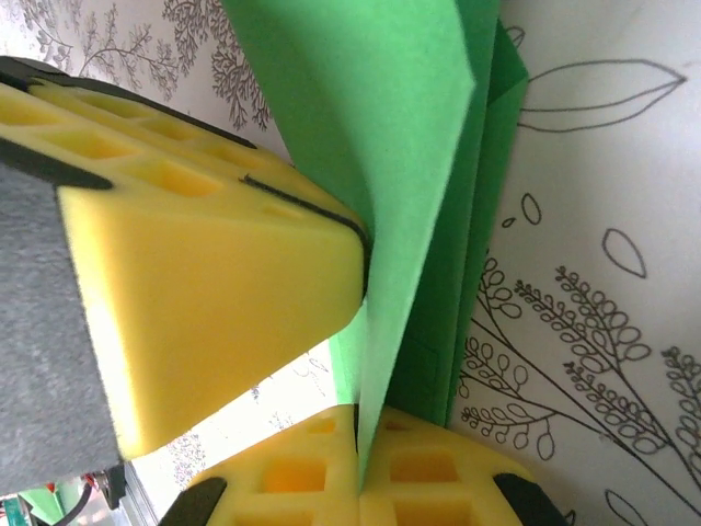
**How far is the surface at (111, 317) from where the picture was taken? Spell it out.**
Two inches

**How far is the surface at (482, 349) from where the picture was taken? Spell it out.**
Three inches

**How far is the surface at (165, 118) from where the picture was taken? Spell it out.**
Three inches

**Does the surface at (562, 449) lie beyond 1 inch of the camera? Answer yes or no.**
Yes

